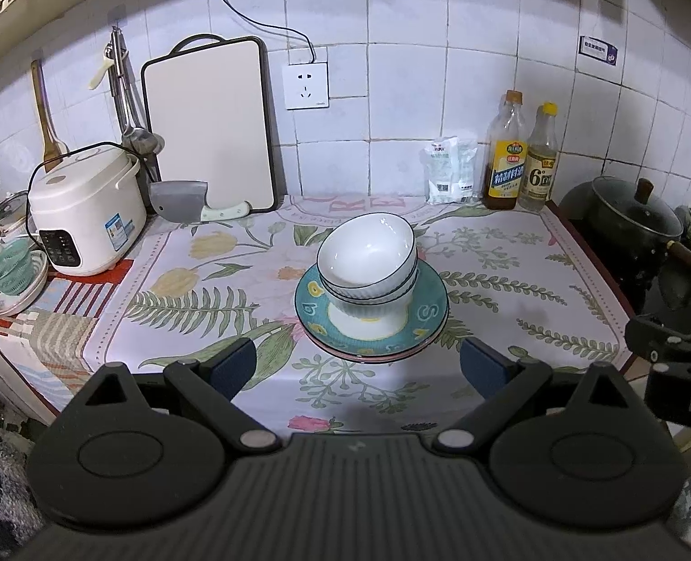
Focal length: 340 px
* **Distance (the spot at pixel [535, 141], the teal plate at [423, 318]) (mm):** 479
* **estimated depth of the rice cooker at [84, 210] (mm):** 466
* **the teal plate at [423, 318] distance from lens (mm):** 429
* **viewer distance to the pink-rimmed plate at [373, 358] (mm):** 387
